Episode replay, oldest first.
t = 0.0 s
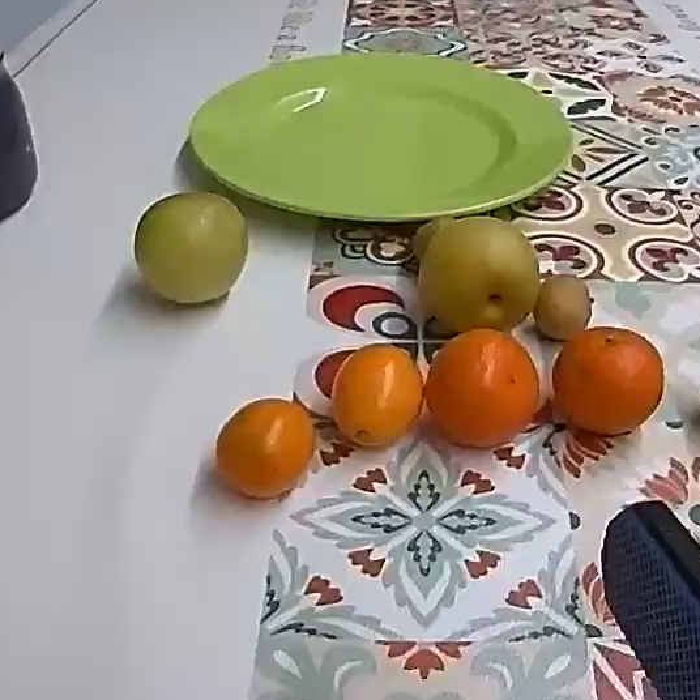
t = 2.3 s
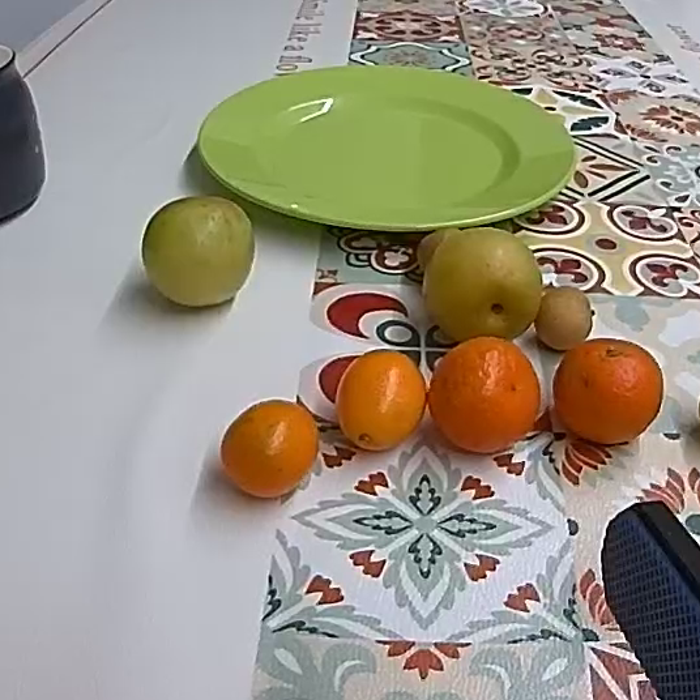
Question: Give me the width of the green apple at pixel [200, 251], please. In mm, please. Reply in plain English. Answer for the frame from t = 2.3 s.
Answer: I'd put it at 49 mm.

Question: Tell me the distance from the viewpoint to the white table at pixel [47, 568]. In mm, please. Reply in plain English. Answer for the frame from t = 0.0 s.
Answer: 244 mm.

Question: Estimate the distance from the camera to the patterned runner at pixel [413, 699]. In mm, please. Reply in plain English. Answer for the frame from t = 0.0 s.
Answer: That's 201 mm.

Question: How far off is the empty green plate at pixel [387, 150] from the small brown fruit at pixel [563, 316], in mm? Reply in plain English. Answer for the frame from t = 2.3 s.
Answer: The distance is about 194 mm.

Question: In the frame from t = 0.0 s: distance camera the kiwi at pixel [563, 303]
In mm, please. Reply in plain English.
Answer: I'd estimate 308 mm.

